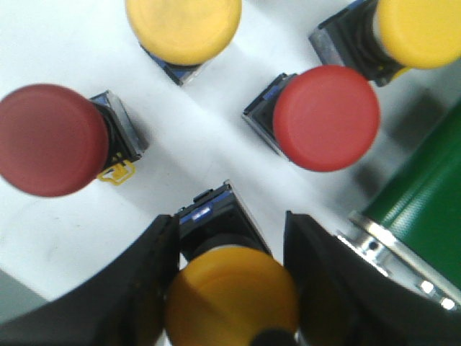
### If a hook dragged the glossy red domed button located at [327, 109] horizontally until it lined up with the picture's centre, would it move right or left?
[A] left
[B] right
[A]

### If the photo were rotated 90 degrees counterclockwise, would the yellow domed button located at [183, 32] appear below or above the glossy red domed button located at [327, 109]?
[A] below
[B] above
[A]

### In a coordinate system for this image where y increases upward, would the glossy red domed button located at [327, 109] get a lower y value than the yellow domed button located at [183, 32]?
[A] yes
[B] no
[A]

### Which of the glossy red domed button located at [327, 109] or the yellow domed button located at [183, 32] leaves more empty space between itself and the bottom of the image?
[A] the glossy red domed button
[B] the yellow domed button
[B]

